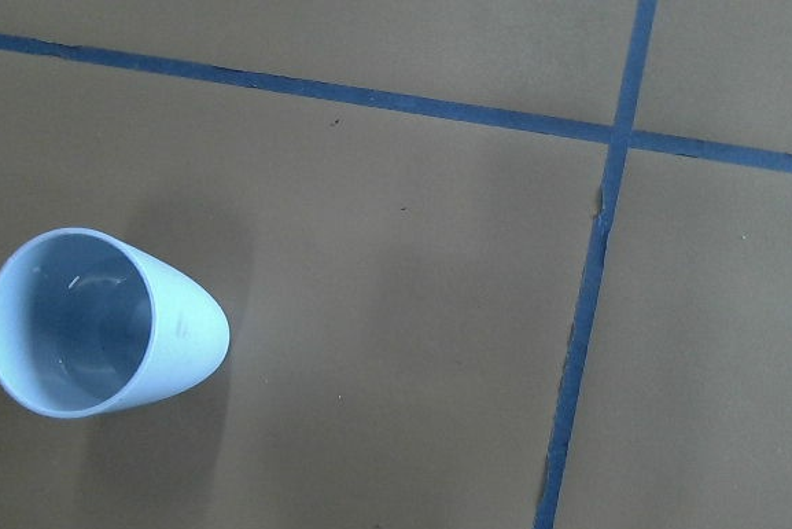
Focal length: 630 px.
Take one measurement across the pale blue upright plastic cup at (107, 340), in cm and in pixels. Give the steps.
Real span ≈ 7.7 cm
Opposite edges: (85, 229), (121, 409)
Apparent span = √((121 - 85)² + (409 - 229)²) = 184 px
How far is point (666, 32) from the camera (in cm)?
34.7
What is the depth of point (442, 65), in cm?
35.9
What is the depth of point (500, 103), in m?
0.354
